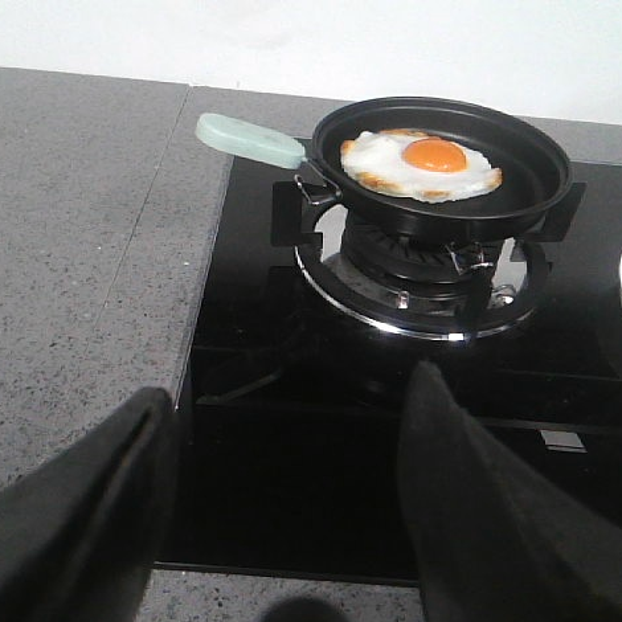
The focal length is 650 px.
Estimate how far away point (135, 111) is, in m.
0.61
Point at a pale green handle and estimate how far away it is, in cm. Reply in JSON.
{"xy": [229, 135], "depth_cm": 34.9}
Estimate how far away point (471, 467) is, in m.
0.10
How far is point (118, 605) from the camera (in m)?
0.09
